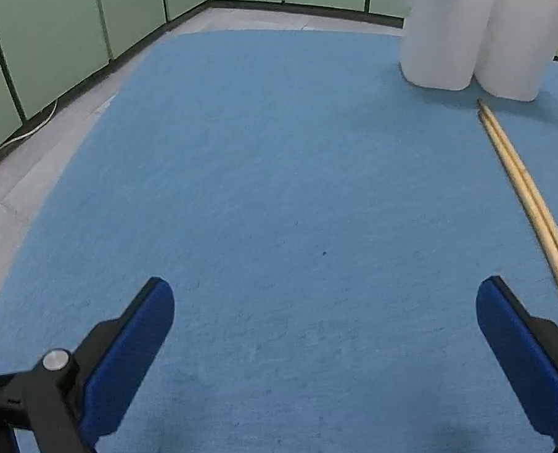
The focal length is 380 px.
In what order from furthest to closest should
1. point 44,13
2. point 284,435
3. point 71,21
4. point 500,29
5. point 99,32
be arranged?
point 99,32 > point 71,21 > point 44,13 > point 500,29 > point 284,435

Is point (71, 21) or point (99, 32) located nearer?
point (71, 21)

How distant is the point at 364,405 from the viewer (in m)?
0.142

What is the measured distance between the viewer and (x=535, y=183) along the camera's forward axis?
21.8 centimetres

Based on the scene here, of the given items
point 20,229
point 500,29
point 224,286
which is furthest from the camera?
point 20,229

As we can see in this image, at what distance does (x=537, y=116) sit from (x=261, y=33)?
0.304 meters

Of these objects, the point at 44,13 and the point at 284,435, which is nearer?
the point at 284,435

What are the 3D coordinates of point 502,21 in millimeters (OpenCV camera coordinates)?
(183, -168, 241)

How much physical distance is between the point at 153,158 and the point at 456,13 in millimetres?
254

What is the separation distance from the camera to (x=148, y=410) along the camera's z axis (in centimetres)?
14.4

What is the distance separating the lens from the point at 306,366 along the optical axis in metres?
0.156

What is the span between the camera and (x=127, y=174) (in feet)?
0.793

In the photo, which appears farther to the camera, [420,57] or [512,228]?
[420,57]

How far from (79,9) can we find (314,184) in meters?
1.426

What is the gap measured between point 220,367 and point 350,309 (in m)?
0.065

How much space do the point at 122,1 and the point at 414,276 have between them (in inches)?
65.36

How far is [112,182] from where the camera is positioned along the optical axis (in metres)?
0.238

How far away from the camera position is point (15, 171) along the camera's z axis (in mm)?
1038

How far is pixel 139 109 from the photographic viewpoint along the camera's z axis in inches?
11.56

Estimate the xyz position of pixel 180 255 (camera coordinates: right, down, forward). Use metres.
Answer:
(-0.053, 0.016, 0.198)

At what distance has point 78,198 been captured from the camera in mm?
229

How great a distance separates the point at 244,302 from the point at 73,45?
1456 millimetres

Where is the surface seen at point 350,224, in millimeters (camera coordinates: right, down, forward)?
(39, -1, 206)
